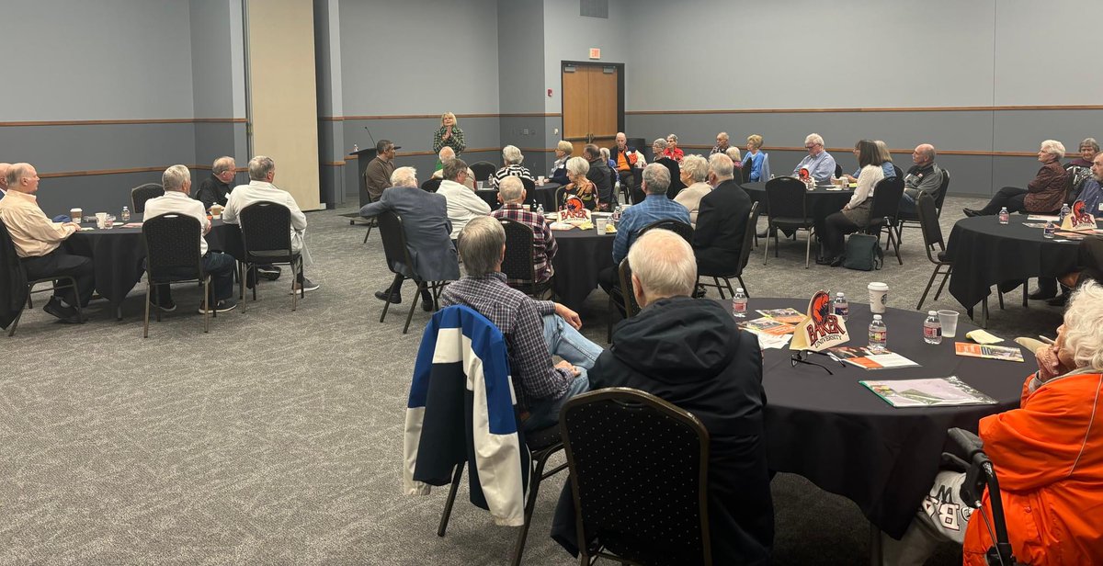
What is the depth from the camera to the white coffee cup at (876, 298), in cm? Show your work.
Opposite edges: (878, 281), (878, 314)
True size across the line of sight ≈ 13.8 cm
Apparent size = 314 - 281 = 33 px
Focal length ≈ 910 px
Distance from the camera = focal length × true size / apparent size = 910 × 13.8 / 33 = 380.5 cm
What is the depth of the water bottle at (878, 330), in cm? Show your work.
Opposite edges: (877, 314), (877, 350)
True size across the line of sight ≈ 14.1 cm
Apparent size = 350 - 314 = 36 px
Distance from the camera = focal length × true size / apparent size = 910 × 14.1 / 36 = 356.4 cm
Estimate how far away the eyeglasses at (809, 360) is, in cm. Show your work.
Opposite edges: (791, 354), (843, 366)
True size across the line of sight ≈ 19.7 cm
Apparent size = √((843 - 791)² + (366 - 354)²) = 53 px
Distance from the camera = focal length × true size / apparent size = 910 × 19.7 / 53 = 338.2 cm
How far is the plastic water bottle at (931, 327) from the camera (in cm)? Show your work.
Opposite edges: (932, 310), (932, 344)
True size across the line of sight ≈ 13.3 cm
Apparent size = 344 - 310 = 34 px
Distance from the camera = focal length × true size / apparent size = 910 × 13.3 / 34 = 356.0 cm
